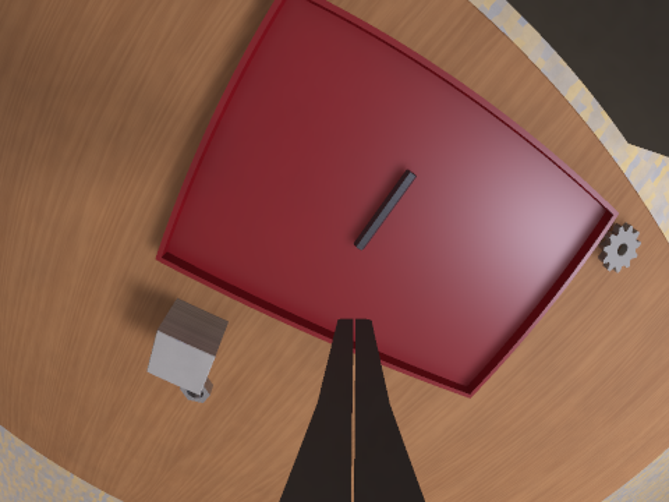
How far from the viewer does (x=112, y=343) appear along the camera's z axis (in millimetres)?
324

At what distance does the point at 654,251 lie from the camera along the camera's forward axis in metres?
0.285

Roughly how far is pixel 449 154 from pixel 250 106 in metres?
0.136

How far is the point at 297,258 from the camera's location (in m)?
0.284

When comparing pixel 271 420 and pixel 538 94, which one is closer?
pixel 538 94

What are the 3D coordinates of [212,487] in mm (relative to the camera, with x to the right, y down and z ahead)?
(-158, 297, 419)

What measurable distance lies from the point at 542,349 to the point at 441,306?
4.93 inches

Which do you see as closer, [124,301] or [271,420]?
[124,301]

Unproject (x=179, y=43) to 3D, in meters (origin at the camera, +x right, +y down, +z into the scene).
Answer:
(-0.105, -0.137, 0.223)

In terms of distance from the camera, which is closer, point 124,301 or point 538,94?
point 538,94

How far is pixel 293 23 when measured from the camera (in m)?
0.217

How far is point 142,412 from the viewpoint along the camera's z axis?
36.2 centimetres

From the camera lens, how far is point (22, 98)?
23.0cm

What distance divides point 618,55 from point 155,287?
3.017 feet

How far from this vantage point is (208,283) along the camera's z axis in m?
0.281

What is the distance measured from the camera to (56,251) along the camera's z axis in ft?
0.936

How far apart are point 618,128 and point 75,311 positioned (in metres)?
1.302
